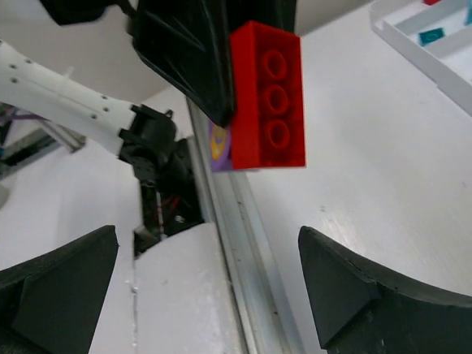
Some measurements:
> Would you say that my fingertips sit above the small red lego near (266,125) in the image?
No.
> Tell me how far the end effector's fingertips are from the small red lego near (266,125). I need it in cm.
5.6 centimetres.
